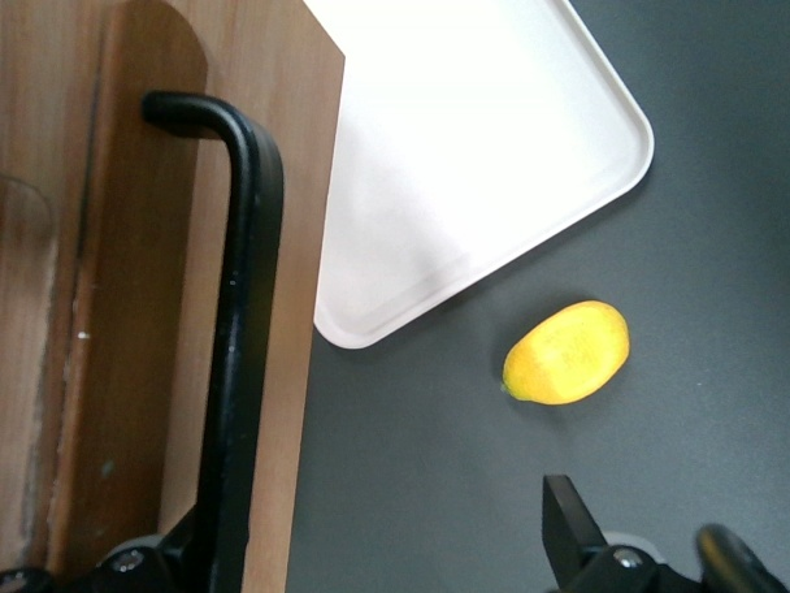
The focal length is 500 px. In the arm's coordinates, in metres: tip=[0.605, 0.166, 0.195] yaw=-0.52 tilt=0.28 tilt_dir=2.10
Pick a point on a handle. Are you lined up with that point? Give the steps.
Handle: pixel (215, 553)
Where the gripper would land: (482, 388)
Error right in the picture ≈ -0.021 m
Error up in the picture ≈ 0.002 m
Picture right, in the arm's axes = (cos(yaw), sin(yaw)) = (cos(-0.52), sin(-0.52)) = (0.868, -0.497)
Picture up, in the arm's axes = (-sin(yaw), cos(yaw)) = (0.497, 0.868)
Move = error right × picture right + error up × picture up = -0.021 × (0.868, -0.497) + 0.002 × (0.497, 0.868) = (-0.017, 0.012) m
Goal = tip + move = (0.605, 0.166) + (-0.017, 0.012) = (0.588, 0.178) m
Length of the move = √((-0.017)² + 0.012²) = 0.021 m
Lined up (within 0.02 m)? 0.021 ≥ 0.02, so no
